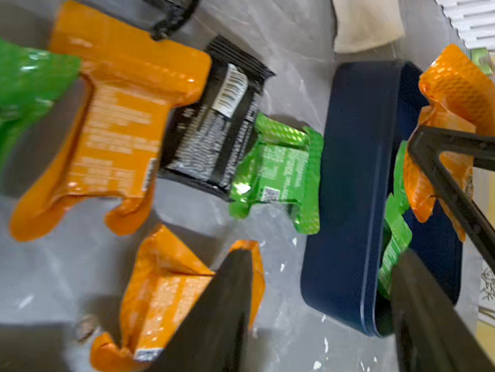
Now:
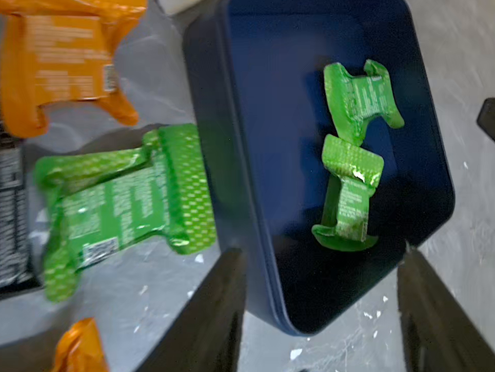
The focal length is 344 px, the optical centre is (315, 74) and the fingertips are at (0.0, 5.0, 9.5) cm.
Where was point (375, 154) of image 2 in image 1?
[408, 227]
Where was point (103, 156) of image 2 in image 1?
[284, 128]
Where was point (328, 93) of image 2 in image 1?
[397, 162]
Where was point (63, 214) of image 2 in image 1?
[260, 155]
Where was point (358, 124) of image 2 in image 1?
[404, 196]
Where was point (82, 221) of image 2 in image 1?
[270, 167]
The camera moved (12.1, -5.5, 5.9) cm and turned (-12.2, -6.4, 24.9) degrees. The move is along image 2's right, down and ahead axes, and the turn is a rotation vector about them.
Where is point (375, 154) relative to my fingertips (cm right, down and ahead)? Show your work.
In image 1: (408, 227)
Lens distortion: small
Corrected for the turn = (408, 227) rotated by (12.2, 6.4, -24.9) degrees = (484, 93)
Shift in x = 484 − 375 = 109 px
Pixels from centre = 484 − 315 = 169 px
Depth = (focal length × move right − pixels from centre × move ahead) / shift = (344 × 12.1 − 169 × 5.9) / 109 = (4162.4 − 997.1) / 109 = 3165.3 / 109 = 29.0 cm
Right of the camera ≈ 5.1 cm
Down from the camera ≈ 6.3 cm
From the fingertips = (right, down, depth) − fingertips = (5.1, 6.3, 29.0) − (0.0, 5.0, 9.5) = (5.1, 1.3, 19.5) cm
Would closing now pinch that exact spot? no
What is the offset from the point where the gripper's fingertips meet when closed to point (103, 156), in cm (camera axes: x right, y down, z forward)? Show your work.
In image 1: (284, 128)
Lens distortion: small
Corrected for the turn = (284, 128) rotated by (12.2, 6.4, -24.9) degrees = (331, 56)
Shift in x = 331 − 103 = 228 px
Pixels from centre = 331 − 315 = 16 px
Depth = (focal length × move right − pixels from centre × move ahead) / shift = (344 × 12.1 − 16 × 5.9) / 228 = (4162.4 − 94.4) / 228 = 4068 / 228 = 17.8 cm
Right of the camera ≈ -11.0 cm
Down from the camera ≈ 4.0 cm
From the fingertips = (right, down, depth) − fingertips = (-11.0, 4.0, 17.8) − (0.0, 5.0, 9.5) = (-11.0, -1.0, 8.3) cm
Would closing now pinch that exact spot? no
